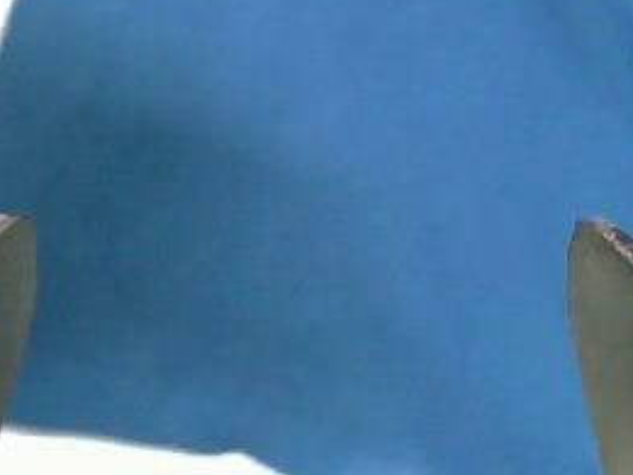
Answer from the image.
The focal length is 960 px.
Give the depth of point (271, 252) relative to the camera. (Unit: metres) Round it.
Approximately 0.27 m.

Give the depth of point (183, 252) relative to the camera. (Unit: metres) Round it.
Approximately 0.27 m.

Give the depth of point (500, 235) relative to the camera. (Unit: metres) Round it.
Approximately 0.29 m.

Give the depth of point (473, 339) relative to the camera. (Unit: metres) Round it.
Approximately 0.30 m.

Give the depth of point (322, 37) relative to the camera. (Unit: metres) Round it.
Approximately 0.25 m.

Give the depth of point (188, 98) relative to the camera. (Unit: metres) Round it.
Approximately 0.25 m.

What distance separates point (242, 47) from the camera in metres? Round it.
The depth is 0.25 m.

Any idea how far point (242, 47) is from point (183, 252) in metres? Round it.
0.06 m

